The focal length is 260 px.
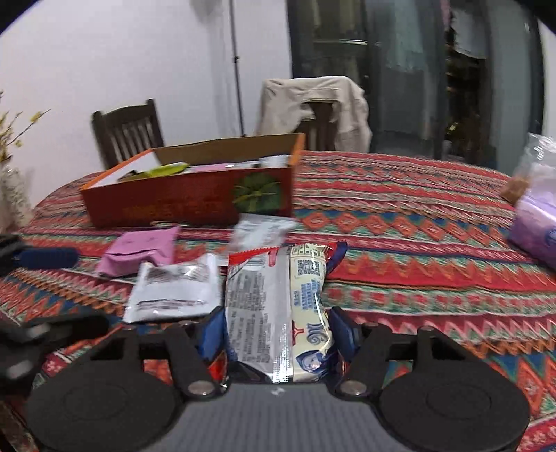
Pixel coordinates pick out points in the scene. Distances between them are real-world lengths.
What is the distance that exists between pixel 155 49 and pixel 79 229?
1.240 metres

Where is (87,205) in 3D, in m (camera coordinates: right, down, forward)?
(-0.303, -0.072, 0.321)

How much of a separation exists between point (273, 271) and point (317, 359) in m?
0.055

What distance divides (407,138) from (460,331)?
7.208 ft

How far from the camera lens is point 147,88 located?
989 mm

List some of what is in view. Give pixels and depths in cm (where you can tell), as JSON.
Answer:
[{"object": "wooden chair", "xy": [129, 132], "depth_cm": 90.6}, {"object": "patterned red cloth", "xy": [417, 223], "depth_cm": 28.5}, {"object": "beige jacket", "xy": [314, 88], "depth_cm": 103.7}, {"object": "box", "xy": [188, 205], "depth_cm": 29.8}, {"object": "purple package", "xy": [535, 226]}]

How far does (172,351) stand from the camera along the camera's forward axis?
0.072m

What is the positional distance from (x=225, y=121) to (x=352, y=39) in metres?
1.215

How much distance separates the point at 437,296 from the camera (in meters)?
0.185

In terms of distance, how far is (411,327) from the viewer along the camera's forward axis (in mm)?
164

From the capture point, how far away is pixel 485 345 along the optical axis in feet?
0.448

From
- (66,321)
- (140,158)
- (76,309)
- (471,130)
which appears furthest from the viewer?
(471,130)

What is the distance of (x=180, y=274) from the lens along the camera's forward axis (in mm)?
208

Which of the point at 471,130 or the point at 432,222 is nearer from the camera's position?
the point at 432,222

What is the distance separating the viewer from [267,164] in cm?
42.5

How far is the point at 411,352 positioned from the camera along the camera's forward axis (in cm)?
7.9

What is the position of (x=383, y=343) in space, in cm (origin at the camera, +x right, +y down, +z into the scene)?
(3.6, 3.2, 8.0)

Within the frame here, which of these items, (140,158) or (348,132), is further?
(348,132)
